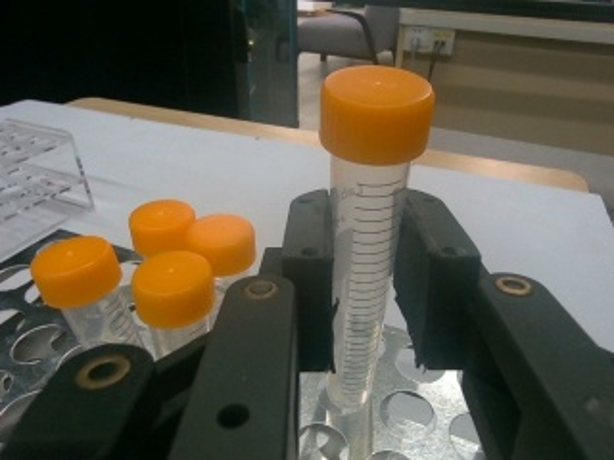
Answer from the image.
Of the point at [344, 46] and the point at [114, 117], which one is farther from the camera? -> point at [344, 46]
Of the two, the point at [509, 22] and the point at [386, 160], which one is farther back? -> point at [509, 22]
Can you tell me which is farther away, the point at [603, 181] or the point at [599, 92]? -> point at [603, 181]
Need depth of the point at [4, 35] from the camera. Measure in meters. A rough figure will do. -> 1.2
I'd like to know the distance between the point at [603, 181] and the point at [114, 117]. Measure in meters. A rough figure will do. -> 2.2
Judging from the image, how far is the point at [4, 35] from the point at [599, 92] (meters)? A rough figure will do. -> 1.8
